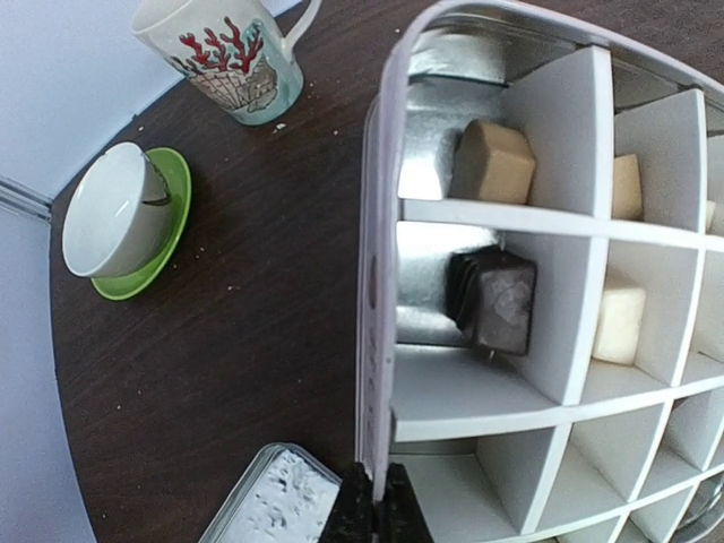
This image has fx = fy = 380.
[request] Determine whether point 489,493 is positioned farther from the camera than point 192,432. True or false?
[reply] False.
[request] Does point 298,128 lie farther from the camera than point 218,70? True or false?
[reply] True.
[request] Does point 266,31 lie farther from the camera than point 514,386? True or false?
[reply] True.
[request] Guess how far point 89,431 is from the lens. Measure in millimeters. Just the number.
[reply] 288
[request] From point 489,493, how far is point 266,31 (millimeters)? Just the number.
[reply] 308
